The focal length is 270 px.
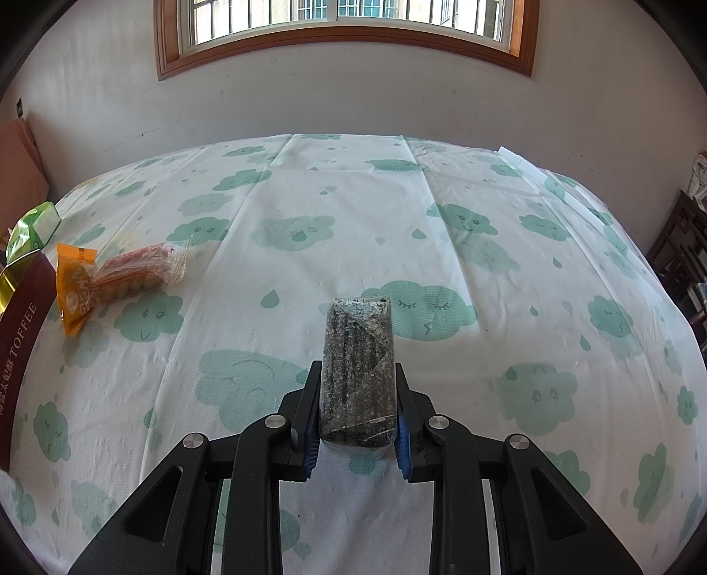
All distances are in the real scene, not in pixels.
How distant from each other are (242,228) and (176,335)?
0.107 metres

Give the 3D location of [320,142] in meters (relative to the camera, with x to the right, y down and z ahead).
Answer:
(-0.051, -0.231, 0.352)

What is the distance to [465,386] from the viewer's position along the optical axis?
126 mm

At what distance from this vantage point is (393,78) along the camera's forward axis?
29.08 inches

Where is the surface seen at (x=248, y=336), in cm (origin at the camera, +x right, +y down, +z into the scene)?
(-5.9, 2.0, 14.2)

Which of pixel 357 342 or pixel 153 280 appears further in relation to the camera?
pixel 153 280

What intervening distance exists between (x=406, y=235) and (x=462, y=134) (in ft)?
3.215

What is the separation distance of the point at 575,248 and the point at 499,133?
95.1cm

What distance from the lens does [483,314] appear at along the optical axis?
0.513ft

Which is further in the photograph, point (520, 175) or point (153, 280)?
point (520, 175)

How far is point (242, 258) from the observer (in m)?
0.183

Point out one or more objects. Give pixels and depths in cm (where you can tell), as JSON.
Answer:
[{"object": "sesame bar", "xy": [358, 367], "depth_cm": 9.3}, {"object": "window", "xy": [348, 26]}]

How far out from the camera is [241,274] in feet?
0.566

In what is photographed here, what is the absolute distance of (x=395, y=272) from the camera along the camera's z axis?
0.177 metres

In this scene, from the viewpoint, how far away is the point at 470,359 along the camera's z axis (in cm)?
13.6

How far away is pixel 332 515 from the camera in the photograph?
8.7cm

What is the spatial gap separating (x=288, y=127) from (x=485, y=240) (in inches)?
39.51

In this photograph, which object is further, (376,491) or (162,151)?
(162,151)
